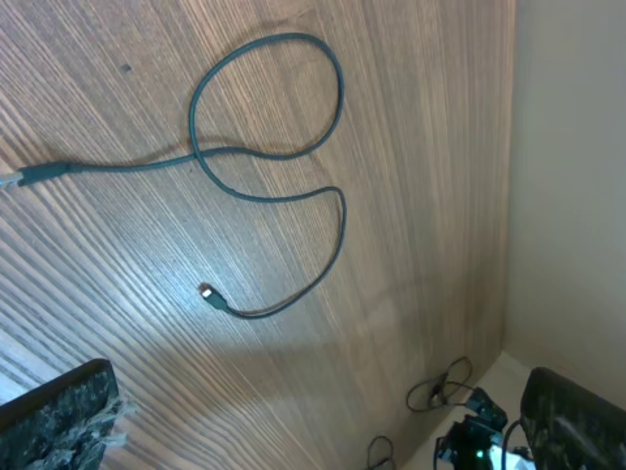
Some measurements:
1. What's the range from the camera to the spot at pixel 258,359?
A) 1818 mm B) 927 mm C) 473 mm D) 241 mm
C)
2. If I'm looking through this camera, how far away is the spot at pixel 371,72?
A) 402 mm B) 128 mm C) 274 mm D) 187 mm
A)
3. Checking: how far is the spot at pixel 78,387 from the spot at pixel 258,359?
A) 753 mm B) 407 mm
B)
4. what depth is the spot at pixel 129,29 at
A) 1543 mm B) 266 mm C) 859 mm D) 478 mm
B)
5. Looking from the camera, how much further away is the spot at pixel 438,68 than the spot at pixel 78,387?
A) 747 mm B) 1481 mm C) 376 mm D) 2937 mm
C)
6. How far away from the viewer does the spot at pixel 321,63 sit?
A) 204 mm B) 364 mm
B)
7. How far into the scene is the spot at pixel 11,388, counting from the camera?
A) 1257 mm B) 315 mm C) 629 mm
B)
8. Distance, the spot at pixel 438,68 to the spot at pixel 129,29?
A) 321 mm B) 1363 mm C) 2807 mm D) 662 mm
A)
